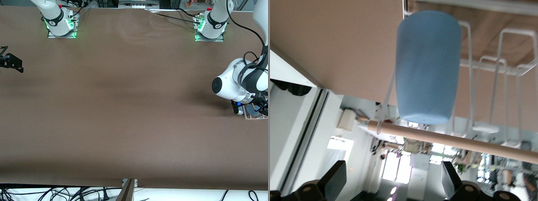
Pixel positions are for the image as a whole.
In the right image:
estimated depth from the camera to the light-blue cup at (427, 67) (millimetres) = 167
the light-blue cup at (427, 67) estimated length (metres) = 0.12
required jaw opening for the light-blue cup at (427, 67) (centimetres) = 7
